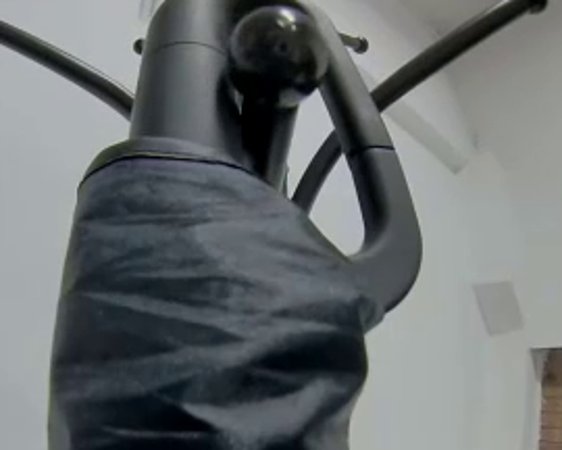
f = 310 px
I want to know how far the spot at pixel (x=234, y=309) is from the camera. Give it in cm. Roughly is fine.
6 cm.
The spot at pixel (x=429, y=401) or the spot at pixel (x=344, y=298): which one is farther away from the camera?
The spot at pixel (x=429, y=401).
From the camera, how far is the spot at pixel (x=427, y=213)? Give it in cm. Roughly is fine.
112 cm.
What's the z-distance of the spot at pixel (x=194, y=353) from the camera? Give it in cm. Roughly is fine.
5 cm.
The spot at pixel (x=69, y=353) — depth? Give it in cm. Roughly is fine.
5 cm.
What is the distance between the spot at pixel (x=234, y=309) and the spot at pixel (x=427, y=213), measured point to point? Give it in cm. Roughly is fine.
118 cm.
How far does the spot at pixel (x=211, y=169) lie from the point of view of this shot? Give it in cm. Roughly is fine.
8 cm.
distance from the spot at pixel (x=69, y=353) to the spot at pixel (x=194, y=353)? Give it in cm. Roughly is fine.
3 cm.
